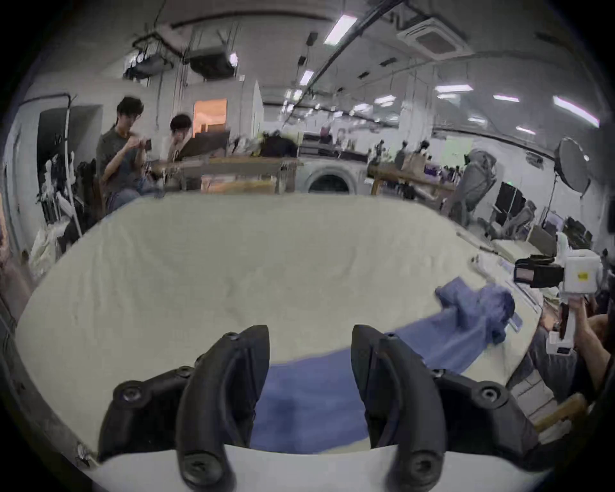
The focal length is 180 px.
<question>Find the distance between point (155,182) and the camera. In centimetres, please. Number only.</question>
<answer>105.9</answer>
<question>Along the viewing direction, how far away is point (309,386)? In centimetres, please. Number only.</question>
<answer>19.0</answer>
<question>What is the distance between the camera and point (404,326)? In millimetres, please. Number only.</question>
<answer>276</answer>
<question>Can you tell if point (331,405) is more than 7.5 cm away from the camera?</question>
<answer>Yes</answer>
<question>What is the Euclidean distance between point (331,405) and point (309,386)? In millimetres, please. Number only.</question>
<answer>39</answer>
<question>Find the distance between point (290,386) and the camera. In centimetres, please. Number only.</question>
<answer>18.8</answer>
